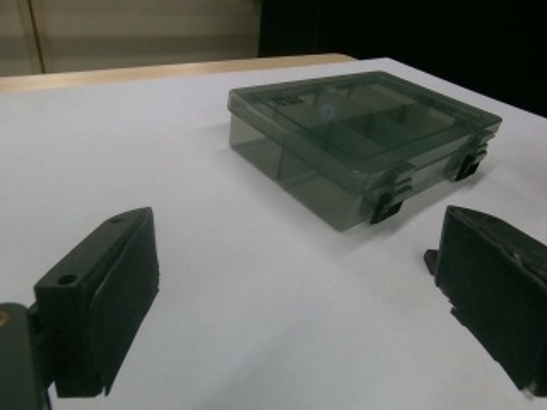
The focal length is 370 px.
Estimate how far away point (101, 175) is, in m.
0.25
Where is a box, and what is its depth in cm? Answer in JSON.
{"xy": [359, 139], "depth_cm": 24.9}
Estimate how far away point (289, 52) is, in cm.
140.2
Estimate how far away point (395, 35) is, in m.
1.10
